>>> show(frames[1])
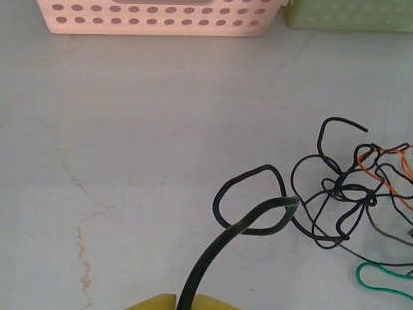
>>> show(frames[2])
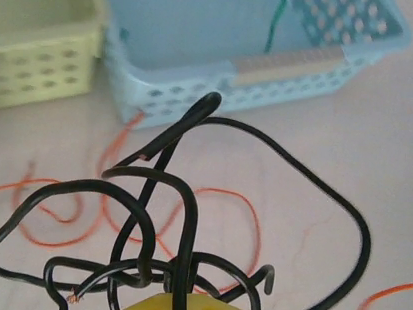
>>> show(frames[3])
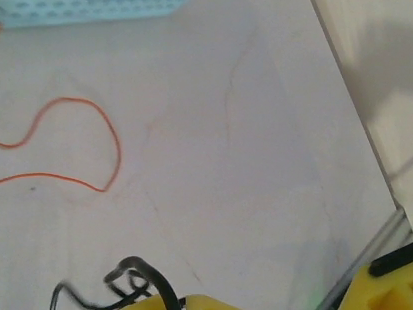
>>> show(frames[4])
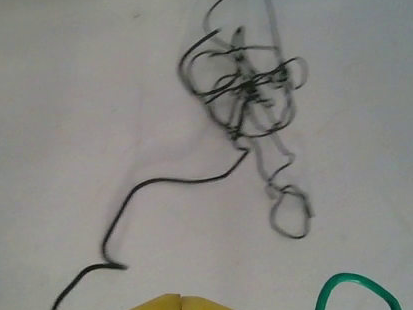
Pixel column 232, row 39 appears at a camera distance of 33 cm.
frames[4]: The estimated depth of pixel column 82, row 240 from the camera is 23 cm.
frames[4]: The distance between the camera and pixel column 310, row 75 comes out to 35 cm.
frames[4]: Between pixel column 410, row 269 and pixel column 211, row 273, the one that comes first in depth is pixel column 211, row 273.
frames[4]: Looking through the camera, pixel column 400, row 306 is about 32 cm away.
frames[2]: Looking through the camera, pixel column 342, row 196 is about 32 cm away.
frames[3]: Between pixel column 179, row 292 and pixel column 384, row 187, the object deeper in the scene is pixel column 384, row 187.
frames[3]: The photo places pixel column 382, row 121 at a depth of 66 cm.
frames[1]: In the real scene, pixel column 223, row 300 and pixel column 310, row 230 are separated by 9 cm, point to point.
